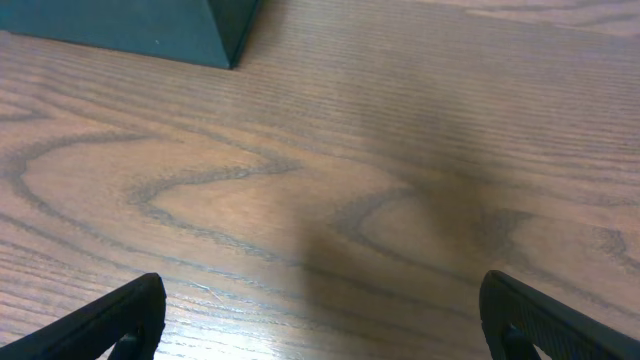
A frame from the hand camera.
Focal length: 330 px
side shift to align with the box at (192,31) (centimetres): 8.8 to the left
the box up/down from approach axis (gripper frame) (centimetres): 7.1 up
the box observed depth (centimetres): 22.6
